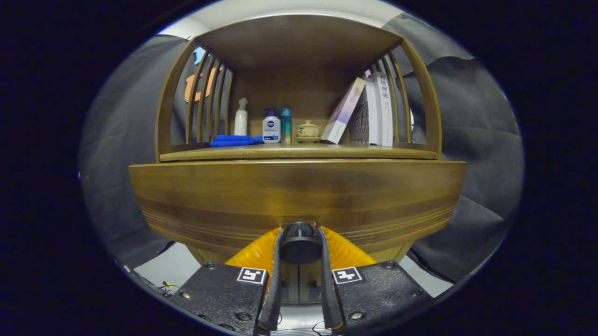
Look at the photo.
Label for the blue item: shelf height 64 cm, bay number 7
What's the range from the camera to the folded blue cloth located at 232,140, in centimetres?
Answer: 39.3
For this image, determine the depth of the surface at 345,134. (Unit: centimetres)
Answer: 53.7
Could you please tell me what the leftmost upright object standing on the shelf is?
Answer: A white bottle
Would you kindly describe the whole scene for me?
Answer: A wooden shelf with slatted sides holds several items, including bottles, a blue item lying flat, a small lidded pot and some books or boxes on the right. Dark fabric hangs on both sides, and a gripper with black and orange parts is visible at the bottom.
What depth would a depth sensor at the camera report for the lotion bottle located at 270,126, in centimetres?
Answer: 48.8
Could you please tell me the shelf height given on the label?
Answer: 64 cm
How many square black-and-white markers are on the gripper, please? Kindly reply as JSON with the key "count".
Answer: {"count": 2}
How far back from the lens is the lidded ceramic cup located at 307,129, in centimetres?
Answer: 46.3
